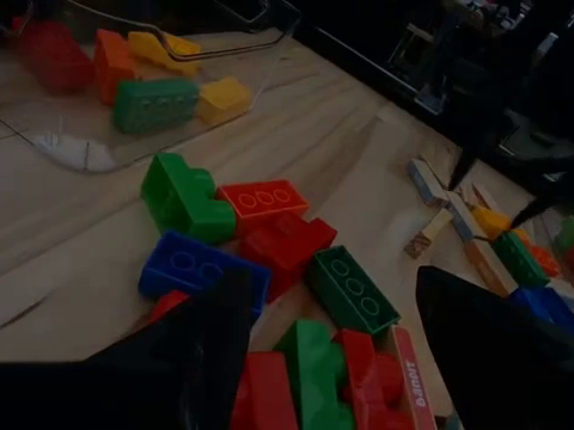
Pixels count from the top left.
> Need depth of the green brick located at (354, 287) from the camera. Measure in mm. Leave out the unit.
258
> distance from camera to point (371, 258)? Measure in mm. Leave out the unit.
331
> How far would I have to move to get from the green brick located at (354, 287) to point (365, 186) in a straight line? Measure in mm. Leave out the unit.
187
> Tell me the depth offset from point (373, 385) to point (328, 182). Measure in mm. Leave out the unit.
203
